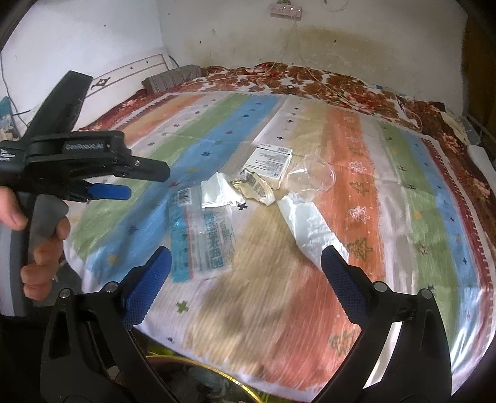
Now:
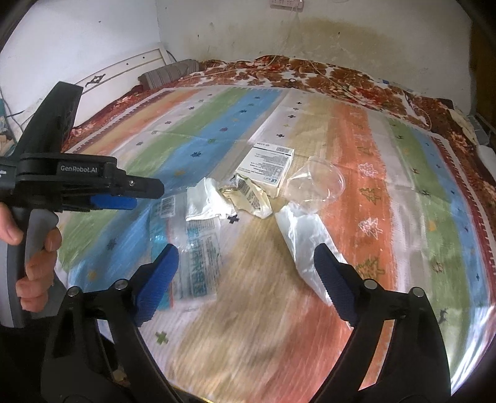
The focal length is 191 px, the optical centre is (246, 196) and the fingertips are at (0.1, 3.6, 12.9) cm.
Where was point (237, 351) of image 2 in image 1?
[250, 313]
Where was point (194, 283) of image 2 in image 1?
[211, 258]
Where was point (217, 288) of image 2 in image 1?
[232, 260]
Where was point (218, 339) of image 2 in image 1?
[233, 303]
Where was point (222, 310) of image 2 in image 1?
[236, 278]
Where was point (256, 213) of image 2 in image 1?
[262, 200]
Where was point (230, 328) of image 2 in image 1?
[244, 293]
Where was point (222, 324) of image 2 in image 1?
[236, 290]
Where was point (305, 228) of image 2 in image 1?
[303, 213]
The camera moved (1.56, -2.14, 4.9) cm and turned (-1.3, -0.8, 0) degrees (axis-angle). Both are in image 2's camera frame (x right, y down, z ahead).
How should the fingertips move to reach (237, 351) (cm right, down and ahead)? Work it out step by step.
In image 1: (250, 313)
Lens distortion: too large to triangulate
Depth by eye ≈ 13.7 cm
Right of the camera ≈ -0.8 cm
Down from the camera ≈ 14.7 cm
Offset = (right, down, depth) − fingertips = (-0.8, 14.7, 13.7) − (0.1, 3.6, 12.9) = (-0.9, 11.1, 0.8) cm
Between the fingers? no
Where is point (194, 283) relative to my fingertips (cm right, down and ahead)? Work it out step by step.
In image 1: (211, 258)
Lens distortion: too large to triangulate
Depth by eye ≈ 18.8 cm
Right of the camera ≈ -5.7 cm
Down from the camera ≈ 9.6 cm
Offset = (right, down, depth) − fingertips = (-5.7, 9.6, 18.8) − (0.1, 3.6, 12.9) = (-5.8, 6.0, 5.9) cm
Between the fingers? no
